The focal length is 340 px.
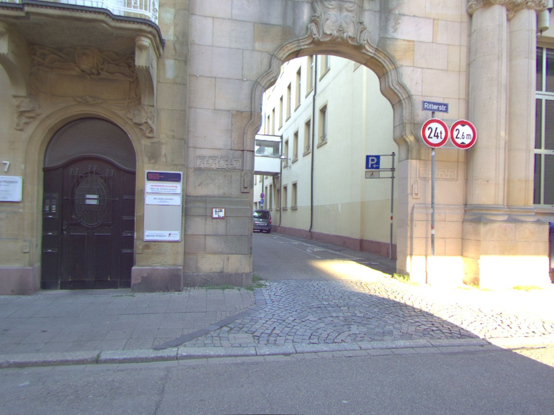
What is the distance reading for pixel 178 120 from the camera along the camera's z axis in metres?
6.02

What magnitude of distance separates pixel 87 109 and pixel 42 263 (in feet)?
8.78

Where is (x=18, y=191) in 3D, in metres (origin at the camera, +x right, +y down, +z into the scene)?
(-4.27, -0.26, 5.49)

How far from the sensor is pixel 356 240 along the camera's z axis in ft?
40.4

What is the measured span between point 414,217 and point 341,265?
2.24m

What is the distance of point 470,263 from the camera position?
7.18m

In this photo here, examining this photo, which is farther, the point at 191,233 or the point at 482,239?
the point at 482,239

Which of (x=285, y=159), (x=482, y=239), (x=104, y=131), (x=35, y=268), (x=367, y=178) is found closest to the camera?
(x=35, y=268)

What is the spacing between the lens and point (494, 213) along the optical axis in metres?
7.14

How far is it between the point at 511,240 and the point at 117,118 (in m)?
8.00

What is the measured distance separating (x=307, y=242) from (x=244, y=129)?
950 centimetres

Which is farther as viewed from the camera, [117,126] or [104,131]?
[104,131]

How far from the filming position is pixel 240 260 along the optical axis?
6580 mm

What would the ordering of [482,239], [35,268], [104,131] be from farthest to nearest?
[104,131] → [482,239] → [35,268]

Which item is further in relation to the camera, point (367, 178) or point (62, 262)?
point (367, 178)

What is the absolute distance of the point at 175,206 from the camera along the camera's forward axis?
5985 millimetres

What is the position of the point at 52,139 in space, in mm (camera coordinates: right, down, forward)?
(-4450, -1295, 6623)

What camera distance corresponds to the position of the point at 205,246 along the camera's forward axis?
6376 mm

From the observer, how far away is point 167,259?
19.6 feet

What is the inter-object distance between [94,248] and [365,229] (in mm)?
8677

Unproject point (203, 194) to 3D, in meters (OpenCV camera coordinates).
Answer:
(-1.42, -0.25, 6.53)

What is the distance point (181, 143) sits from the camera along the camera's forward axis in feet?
20.1

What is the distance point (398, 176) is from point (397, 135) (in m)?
0.86
